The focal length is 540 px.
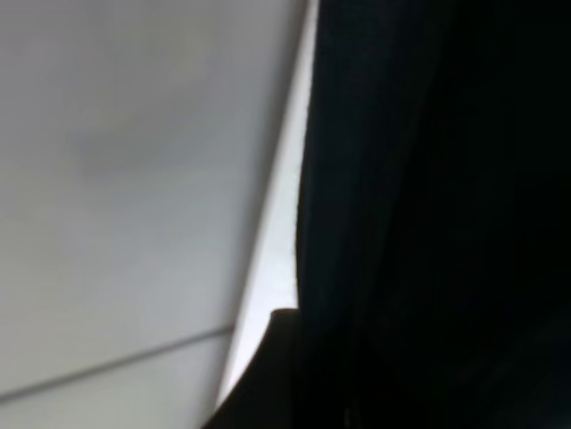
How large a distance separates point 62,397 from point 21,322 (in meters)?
0.072

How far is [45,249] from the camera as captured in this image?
231 mm

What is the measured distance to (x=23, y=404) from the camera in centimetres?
27.2

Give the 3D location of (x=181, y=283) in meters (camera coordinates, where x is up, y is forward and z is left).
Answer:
(-0.043, 0.323, 0.061)

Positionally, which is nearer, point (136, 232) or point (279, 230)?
point (136, 232)

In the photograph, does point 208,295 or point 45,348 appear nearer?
point 45,348

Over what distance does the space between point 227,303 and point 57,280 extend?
142 mm

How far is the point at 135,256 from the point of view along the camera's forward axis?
27.8 cm

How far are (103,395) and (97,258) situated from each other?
0.108 m

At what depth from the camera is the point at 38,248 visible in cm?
22.8

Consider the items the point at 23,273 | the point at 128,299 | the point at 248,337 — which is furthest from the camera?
the point at 248,337

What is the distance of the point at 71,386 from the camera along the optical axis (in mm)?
294

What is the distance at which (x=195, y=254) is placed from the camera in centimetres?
31.9

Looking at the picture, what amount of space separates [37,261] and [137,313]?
0.281 feet

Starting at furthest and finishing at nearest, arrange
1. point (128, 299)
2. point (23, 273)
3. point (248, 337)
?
point (248, 337), point (128, 299), point (23, 273)

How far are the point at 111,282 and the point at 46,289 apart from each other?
1.44 inches

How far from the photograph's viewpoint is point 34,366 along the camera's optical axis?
0.867ft

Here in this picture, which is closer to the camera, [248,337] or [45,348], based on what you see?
[45,348]

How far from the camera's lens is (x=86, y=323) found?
0.277 m

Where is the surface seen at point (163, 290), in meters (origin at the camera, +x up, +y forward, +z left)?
(-0.046, 0.313, 0.070)

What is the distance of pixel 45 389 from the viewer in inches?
11.00

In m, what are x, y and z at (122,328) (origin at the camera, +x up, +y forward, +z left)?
(-0.064, 0.302, 0.089)
